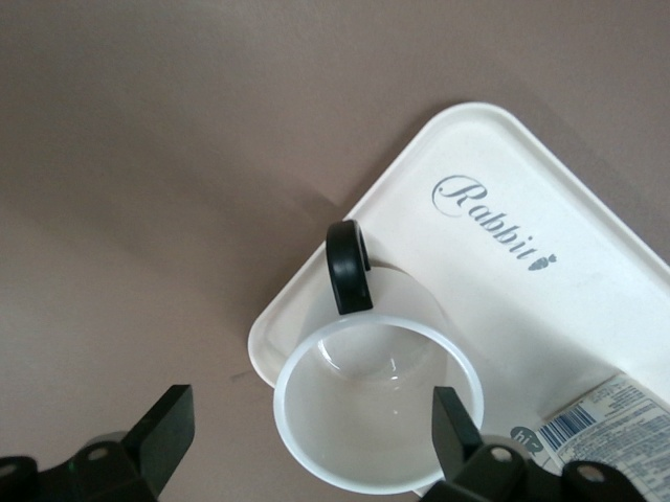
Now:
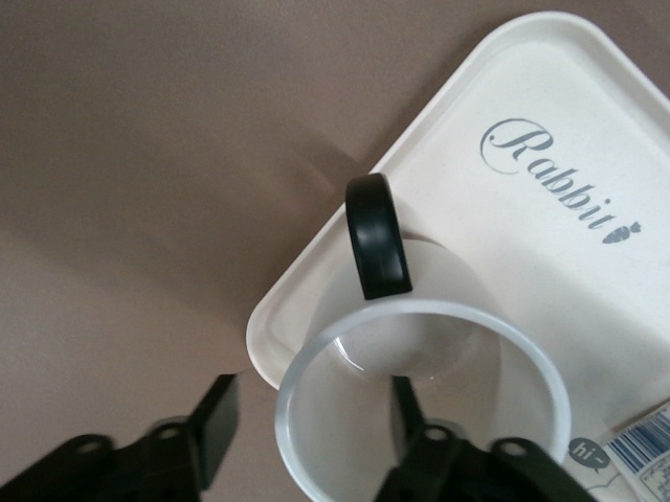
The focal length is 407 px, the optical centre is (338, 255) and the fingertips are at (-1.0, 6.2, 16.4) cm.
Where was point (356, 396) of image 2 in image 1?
[338, 392]
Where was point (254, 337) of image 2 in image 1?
[255, 344]
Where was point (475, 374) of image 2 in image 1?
[430, 375]
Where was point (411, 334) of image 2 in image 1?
[380, 341]
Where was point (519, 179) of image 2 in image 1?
[463, 220]
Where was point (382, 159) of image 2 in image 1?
[357, 205]
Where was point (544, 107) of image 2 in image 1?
[480, 167]
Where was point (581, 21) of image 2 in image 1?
[502, 110]
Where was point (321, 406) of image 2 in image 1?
[308, 397]
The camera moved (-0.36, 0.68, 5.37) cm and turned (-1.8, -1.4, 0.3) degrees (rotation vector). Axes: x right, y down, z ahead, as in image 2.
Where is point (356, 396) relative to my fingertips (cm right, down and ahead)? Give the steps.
In image 1: (338, 392)
Lens distortion: small
Corrected for the turn = (338, 392) rotated by (1.8, 1.4, -0.3) degrees = (349, 378)
Disparity in y = 378 - 396 = -18 px
Pixels from centre = 378 - 255 = 123 px
Depth = (focal length · move down - pixels from centre · move ahead) / disparity = (407 · 0.68 - 123 · 5.37) / (-18) = (276.76 - 660.51) / (-18) = -383.75 / (-18) = 21.3 cm
Right of the camera = (x - centre x) · depth / focal length = (356 - 338) · 21.3 / 407 = 0.9 cm
Down from the camera = (y - centre y) · depth / focal length = (396 - 255) · 21.3 / 407 = 7.4 cm
From the fingertips = (right, down, depth) - fingertips = (0.9, 7.4, 21.3) - (-1.0, 6.2, 16.4) = (1.9, 1.2, 4.9) cm
Between the fingers? no
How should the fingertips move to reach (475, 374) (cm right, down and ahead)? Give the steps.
In image 1: (430, 375)
Lens distortion: small
Corrected for the turn = (430, 375) rotated by (1.8, 1.4, -0.3) degrees = (440, 361)
Disparity in x = 440 - 475 = -35 px
Pixels from centre = 440 - 338 = 102 px
Depth = (focal length · move right - pixels from centre · move ahead) / disparity = (407 · (-0.36) - 102 · 5.37) / (-35) = (-146.52 - 547.74) / (-35) = -694.26 / (-35) = 19.8 cm
Right of the camera = (x - centre x) · depth / focal length = (475 - 338) · 19.8 / 407 = 6.7 cm
Down from the camera = (y - centre y) · depth / focal length = (374 - 255) · 19.8 / 407 = 5.8 cm
From the fingertips = (right, down, depth) - fingertips = (6.7, 5.8, 19.8) - (-1.0, 6.2, 16.4) = (7.7, -0.4, 3.4) cm
Between the fingers? no
